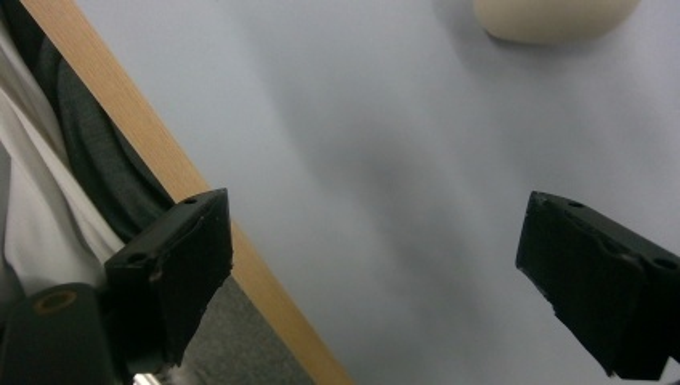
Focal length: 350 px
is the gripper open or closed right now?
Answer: it's open
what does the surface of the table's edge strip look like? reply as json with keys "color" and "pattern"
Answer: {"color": "light brown", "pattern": "wood grain"}
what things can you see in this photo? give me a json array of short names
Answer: ["white tabletop with wooden edge", "black gripper fingers", "smooth cream-colored object", "dark gray fabric", "light-colored fabric", "gray floor"]
Can you tell how far the surface at 275,172 is from the camera? No need to be exact.
Answer: 0.16 m.
